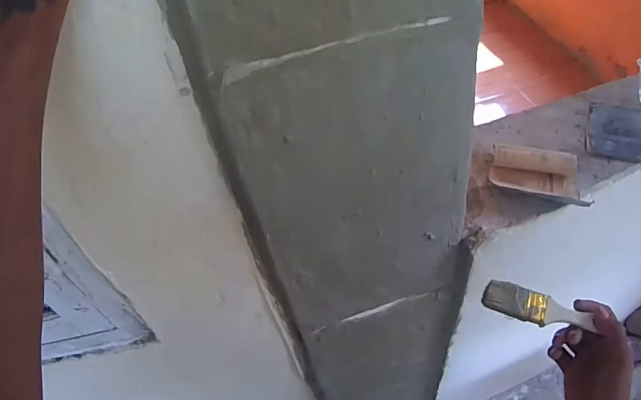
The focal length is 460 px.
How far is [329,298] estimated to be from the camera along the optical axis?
65.4cm

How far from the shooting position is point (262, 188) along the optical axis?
0.465 m

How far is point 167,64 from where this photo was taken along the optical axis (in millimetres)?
360

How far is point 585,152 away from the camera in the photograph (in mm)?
697

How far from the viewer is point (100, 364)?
2.238 feet

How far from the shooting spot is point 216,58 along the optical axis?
353mm

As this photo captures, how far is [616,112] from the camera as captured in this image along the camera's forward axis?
0.700 meters

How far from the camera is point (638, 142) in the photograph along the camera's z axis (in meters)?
0.684

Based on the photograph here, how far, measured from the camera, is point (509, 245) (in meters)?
0.661
